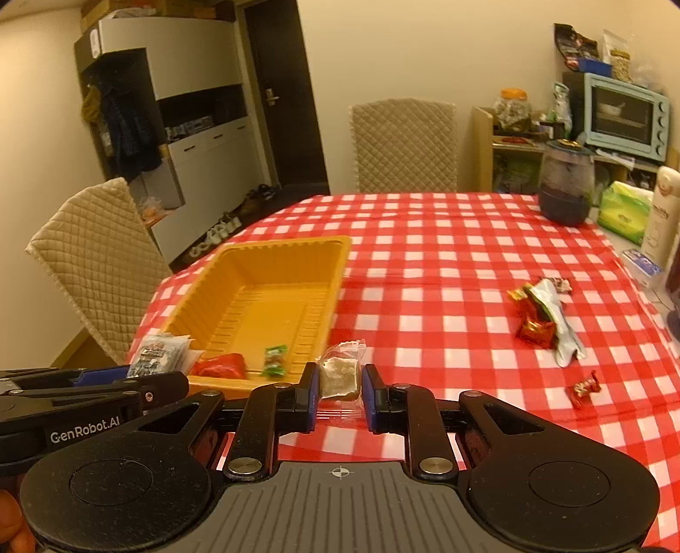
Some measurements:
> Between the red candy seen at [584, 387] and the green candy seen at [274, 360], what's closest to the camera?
the red candy
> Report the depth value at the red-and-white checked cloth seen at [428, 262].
50.6 cm
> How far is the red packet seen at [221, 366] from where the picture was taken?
34.4 cm
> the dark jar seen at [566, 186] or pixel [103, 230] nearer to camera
the dark jar seen at [566, 186]
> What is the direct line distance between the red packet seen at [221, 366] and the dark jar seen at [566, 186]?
66.5 cm
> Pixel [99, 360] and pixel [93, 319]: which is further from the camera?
pixel [99, 360]
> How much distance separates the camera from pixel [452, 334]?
36.9 cm
